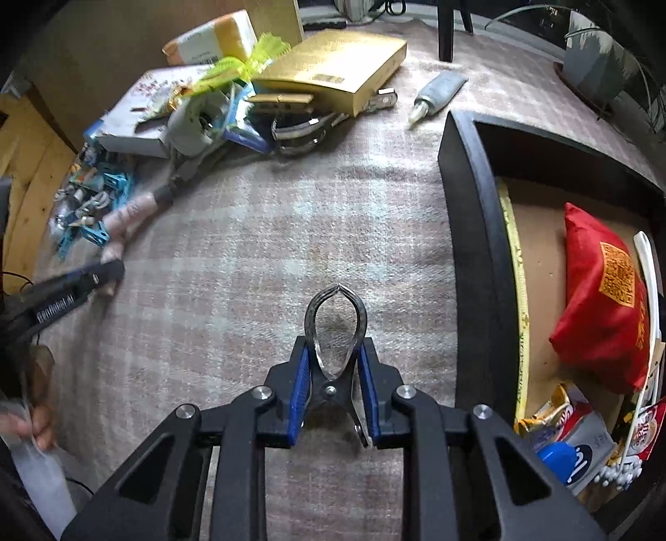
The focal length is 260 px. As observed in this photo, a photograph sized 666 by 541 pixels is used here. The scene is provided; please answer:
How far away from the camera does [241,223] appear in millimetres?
167

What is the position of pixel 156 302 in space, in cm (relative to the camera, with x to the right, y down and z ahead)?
(-13.7, 1.9, 16.3)

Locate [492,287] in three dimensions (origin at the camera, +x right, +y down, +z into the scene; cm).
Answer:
(6.6, 0.4, 9.2)

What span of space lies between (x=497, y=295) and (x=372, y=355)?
5.9 cm

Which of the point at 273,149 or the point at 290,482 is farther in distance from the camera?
the point at 273,149

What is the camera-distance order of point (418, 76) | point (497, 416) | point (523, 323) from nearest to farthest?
1. point (497, 416)
2. point (523, 323)
3. point (418, 76)

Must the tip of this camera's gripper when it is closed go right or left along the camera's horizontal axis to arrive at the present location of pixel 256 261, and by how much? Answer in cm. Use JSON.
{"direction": "left", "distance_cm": 5.0}

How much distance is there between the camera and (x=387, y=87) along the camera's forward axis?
0.604 ft

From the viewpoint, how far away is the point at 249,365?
5.62 inches

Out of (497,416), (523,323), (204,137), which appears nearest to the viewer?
(497,416)

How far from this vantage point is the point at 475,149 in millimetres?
106

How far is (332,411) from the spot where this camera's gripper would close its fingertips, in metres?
0.038

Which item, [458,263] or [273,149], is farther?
[273,149]

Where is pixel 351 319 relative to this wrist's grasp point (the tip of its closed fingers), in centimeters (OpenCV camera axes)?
(0.9, -1.3, 1.2)

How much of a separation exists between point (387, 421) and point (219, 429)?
5.2 cm

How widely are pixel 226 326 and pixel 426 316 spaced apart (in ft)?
0.396

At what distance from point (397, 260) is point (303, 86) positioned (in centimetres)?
13.7

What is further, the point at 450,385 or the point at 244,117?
the point at 244,117

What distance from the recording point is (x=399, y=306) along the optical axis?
5.47 inches

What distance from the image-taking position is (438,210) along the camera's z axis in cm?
15.1

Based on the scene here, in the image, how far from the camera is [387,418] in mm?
71

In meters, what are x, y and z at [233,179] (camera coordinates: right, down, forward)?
(-0.078, -0.077, 0.179)

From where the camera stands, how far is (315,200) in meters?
0.163

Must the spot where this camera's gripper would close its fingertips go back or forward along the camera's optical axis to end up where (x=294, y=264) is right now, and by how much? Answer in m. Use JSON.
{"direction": "forward", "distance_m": 0.025}

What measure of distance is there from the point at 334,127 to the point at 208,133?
0.324 ft

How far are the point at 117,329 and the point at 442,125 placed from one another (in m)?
0.325

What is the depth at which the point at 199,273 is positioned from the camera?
163 mm
